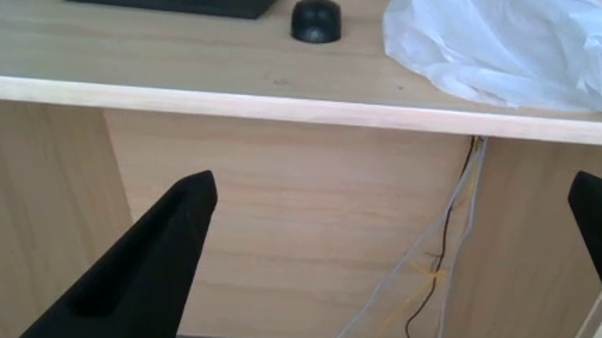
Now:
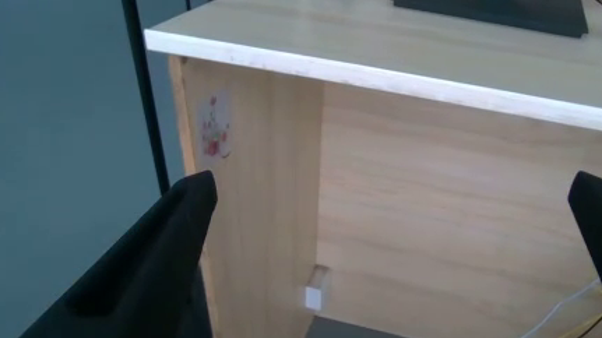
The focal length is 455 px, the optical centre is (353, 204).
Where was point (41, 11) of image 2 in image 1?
out of view
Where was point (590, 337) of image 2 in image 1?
[429, 309]
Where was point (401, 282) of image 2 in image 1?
[240, 284]
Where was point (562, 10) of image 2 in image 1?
out of view
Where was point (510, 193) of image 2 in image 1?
[315, 181]
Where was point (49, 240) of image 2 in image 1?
out of view
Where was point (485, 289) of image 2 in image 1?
[322, 279]
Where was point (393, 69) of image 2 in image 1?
out of view
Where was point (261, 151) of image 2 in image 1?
out of view
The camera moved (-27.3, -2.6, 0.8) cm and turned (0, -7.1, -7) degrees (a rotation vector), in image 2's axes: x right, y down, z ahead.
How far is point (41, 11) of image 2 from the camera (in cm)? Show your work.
Same point in image 1: out of view, so can't triangulate
Depth by eye: about 257.3 cm
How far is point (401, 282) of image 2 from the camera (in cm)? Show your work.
Same point in image 1: (240, 284)
Lens distortion: small
With the camera's turn undone = (240, 284) rotated by (0, 7.1, 7) degrees = (290, 271)
Shift in x = 290 - 401 = -111 px
Pixels from centre = 290 - 353 = -63 px
Depth = (focal length * move right - pixels from centre * move ahead) / shift = (455 * (-27.3) - (-63) * 0.8) / (-111) = (-12421.5 - (-50.4)) / (-111) = -12371.1 / (-111) = 111.5 cm
